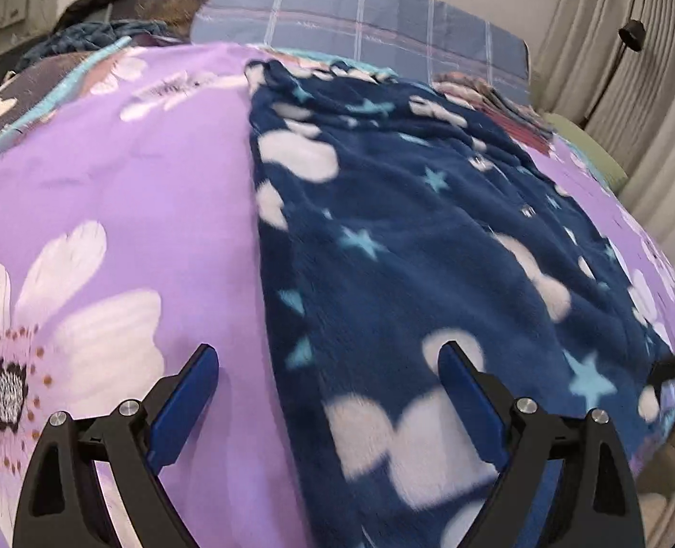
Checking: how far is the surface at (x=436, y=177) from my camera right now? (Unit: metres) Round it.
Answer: Close to 0.23 metres.
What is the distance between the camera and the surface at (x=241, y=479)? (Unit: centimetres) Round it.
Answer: It's about 9 centimetres away.
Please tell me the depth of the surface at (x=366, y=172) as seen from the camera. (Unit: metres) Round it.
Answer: Looks like 0.20 metres.
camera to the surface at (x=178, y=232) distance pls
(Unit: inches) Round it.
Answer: Depth: 6 inches.
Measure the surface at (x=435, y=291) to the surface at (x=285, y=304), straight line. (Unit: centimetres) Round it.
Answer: Around 7 centimetres.
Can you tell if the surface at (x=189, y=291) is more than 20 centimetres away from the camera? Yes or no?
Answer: no
